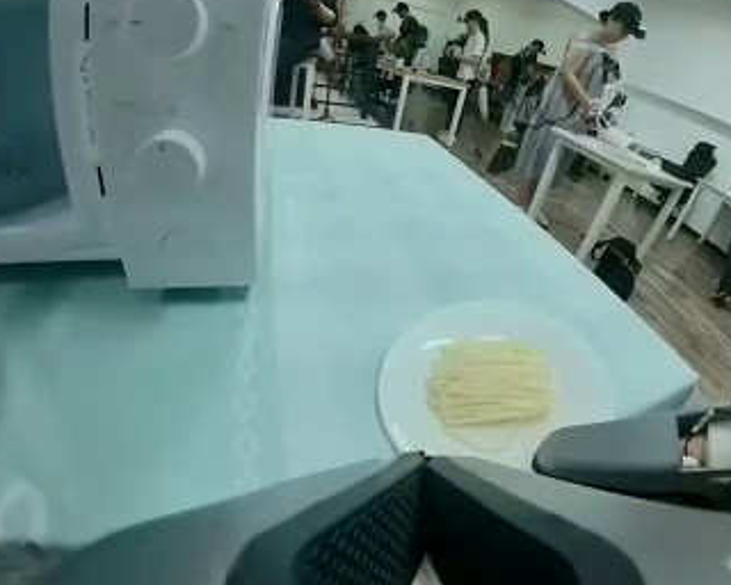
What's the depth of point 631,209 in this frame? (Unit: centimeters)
328.5 centimeters
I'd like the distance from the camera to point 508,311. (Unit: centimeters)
26.1 centimeters
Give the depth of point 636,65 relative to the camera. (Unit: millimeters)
3209 millimeters
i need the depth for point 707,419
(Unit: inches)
3.8 inches
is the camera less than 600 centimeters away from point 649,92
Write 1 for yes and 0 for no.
1
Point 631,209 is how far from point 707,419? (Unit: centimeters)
450.5 centimeters
